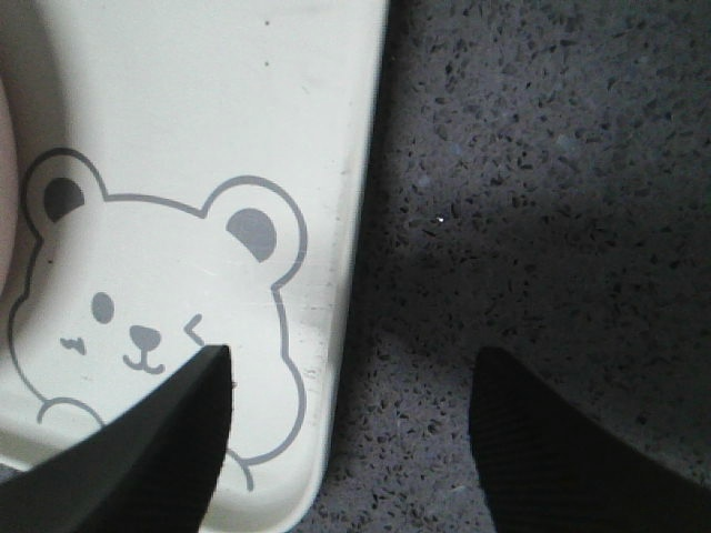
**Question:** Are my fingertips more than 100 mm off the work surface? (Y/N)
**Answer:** N.

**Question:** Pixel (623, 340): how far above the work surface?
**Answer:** ~0 mm.

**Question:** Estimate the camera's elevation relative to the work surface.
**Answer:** ~151 mm.

